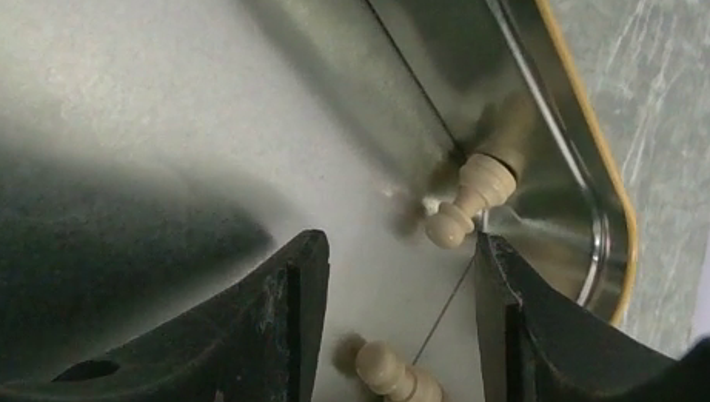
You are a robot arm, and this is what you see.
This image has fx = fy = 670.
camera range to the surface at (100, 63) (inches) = 4.9
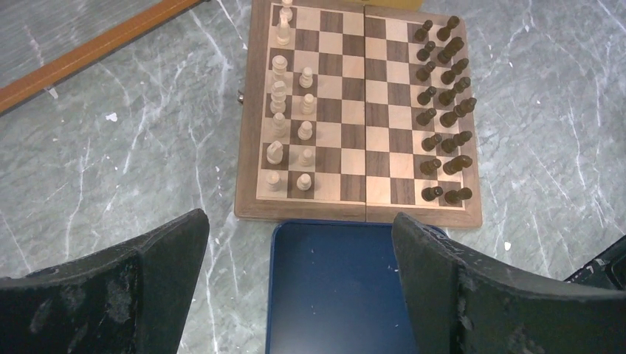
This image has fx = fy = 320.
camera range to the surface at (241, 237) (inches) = 14.1
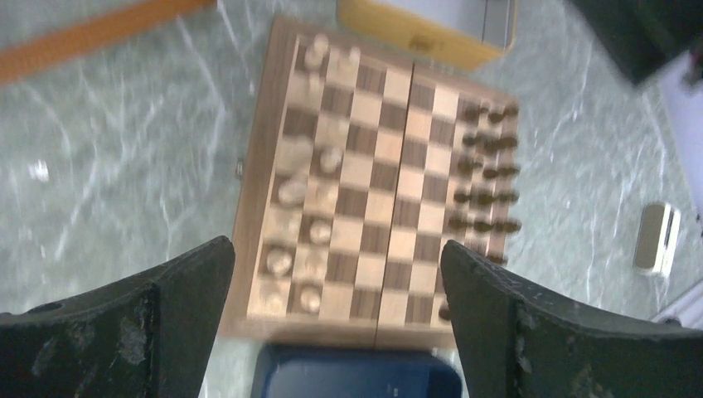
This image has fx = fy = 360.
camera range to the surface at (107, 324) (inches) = 2.8
